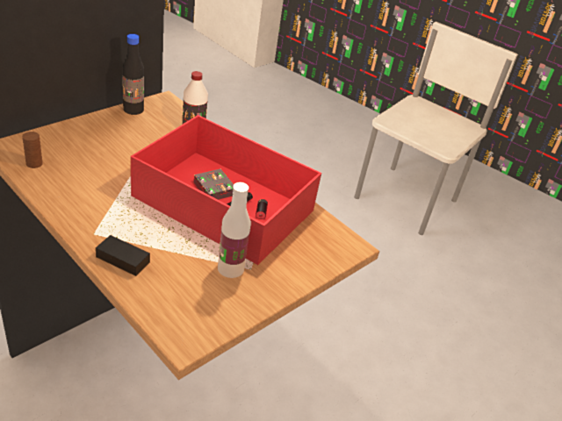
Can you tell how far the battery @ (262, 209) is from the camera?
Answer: 5.1 feet
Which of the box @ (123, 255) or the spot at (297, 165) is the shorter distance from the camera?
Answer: The box @ (123, 255)
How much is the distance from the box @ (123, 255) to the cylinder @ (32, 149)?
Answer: 1.4 feet
